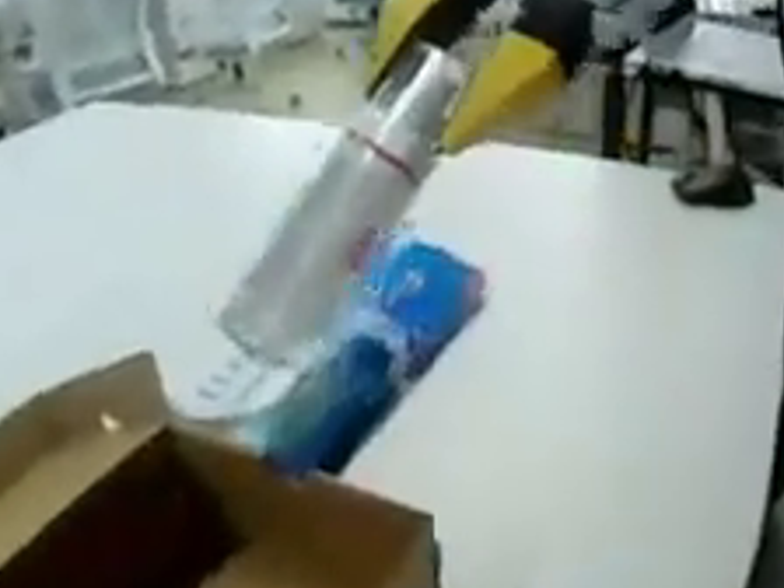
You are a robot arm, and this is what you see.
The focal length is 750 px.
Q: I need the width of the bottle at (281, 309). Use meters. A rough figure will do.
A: 0.03 meters
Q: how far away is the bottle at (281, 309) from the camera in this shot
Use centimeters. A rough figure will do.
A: 24 centimeters
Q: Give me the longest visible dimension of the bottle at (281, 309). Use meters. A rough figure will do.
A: 0.12 meters
